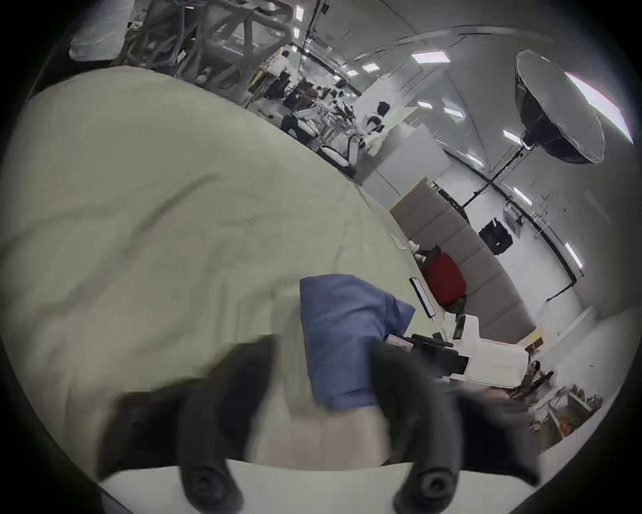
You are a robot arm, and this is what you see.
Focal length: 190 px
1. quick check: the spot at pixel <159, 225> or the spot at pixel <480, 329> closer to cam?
The spot at pixel <159, 225>
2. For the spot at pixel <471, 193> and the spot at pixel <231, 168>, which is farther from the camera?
The spot at pixel <471, 193>
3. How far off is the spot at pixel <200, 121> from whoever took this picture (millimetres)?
340 mm
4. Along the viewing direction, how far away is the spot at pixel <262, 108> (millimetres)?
3347 mm
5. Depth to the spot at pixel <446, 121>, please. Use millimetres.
4896 mm
